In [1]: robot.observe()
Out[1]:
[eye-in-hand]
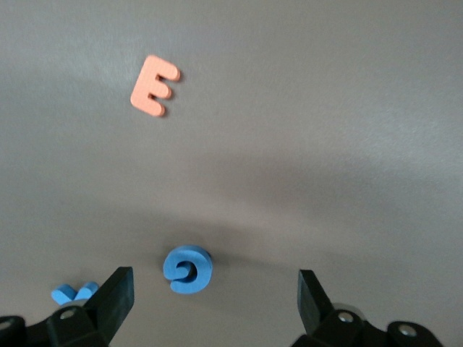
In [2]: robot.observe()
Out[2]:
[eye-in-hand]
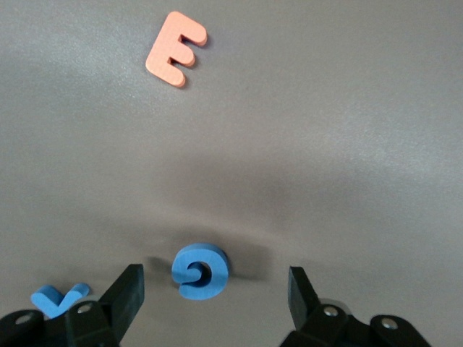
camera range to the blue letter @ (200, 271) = 159 mm
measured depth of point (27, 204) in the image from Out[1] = 187 mm
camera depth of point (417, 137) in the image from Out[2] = 157 mm
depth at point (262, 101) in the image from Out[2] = 150 mm
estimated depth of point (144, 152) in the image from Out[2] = 152 mm
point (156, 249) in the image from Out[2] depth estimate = 162 mm
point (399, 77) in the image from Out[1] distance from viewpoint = 170 mm
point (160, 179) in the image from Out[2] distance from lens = 155 mm
